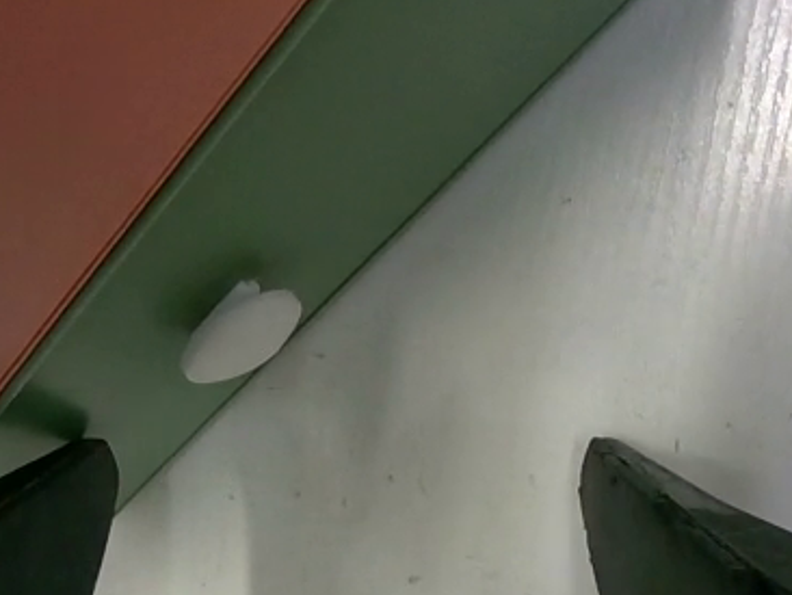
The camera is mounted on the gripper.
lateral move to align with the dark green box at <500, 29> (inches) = 0.9 to the right
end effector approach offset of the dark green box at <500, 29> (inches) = 1.2
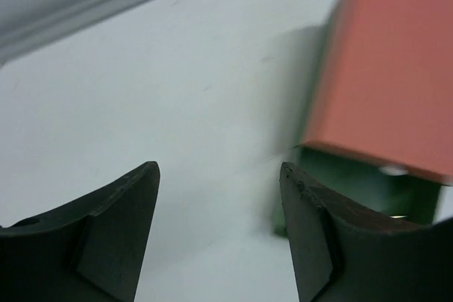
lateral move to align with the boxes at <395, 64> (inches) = 6.8 to the right
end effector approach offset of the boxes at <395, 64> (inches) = 6.2
